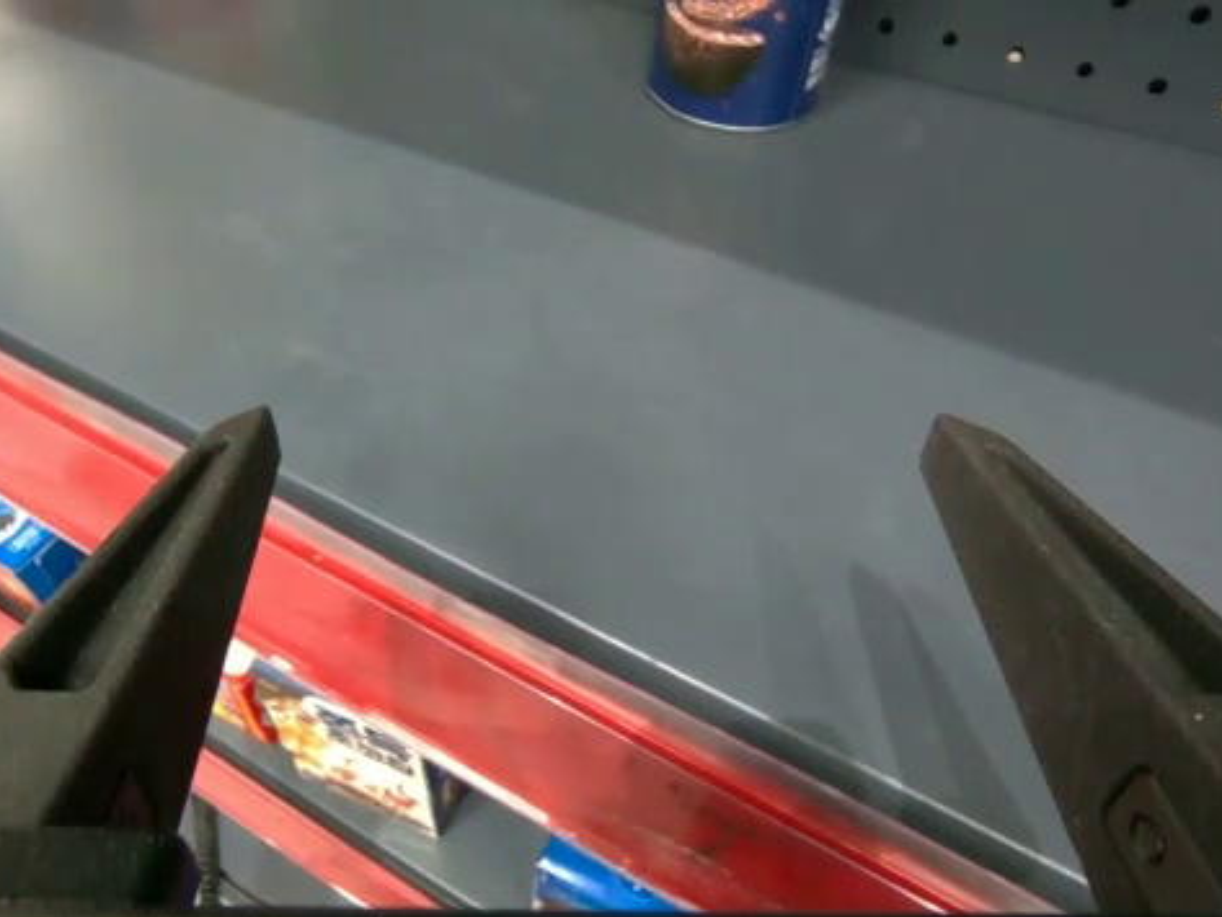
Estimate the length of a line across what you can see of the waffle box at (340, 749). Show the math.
True span ≈ 13.5 cm
Edges: (256, 703), (451, 810)
Span in the image = sqrt((451 - 256)^2 + (810 - 703)^2) = 222 px
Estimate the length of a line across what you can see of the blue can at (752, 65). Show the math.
True span ≈ 6.3 cm
Edges: (654, 65), (825, 65)
Span in the image = 825 - 654 = 171 px
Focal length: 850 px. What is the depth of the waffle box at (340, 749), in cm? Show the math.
Distance from the camera = focal length * true span / span in the image = 850 * 13.5 / 222 = 51.7 cm
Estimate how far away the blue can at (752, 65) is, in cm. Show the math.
Distance from the camera = focal length * true span / span in the image = 850 * 6.3 / 171 = 31.3 cm
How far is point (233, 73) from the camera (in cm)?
33.2
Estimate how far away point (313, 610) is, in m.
0.214
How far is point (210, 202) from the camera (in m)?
0.280
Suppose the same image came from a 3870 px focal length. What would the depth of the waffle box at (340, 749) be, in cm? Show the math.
Distance from the camera = focal length * true span / span in the image = 3870 * 13.5 / 222 = 235.3 cm
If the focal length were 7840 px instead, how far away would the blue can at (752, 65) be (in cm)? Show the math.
Distance from the camera = focal length * true span / span in the image = 7840 * 6.3 / 171 = 288.8 cm
